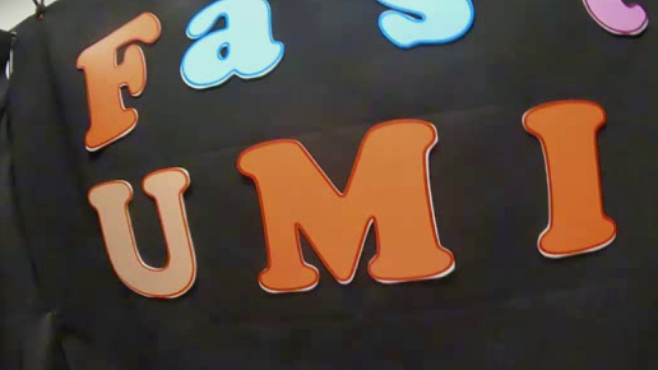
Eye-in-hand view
### How far does the camera sit from the black cloth wall at column 323, row 323?
approx. 71.8 cm

### So how far away from us is pixel column 50, row 364 in this picture?
approx. 79.7 cm

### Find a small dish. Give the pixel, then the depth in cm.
no small dish in this image

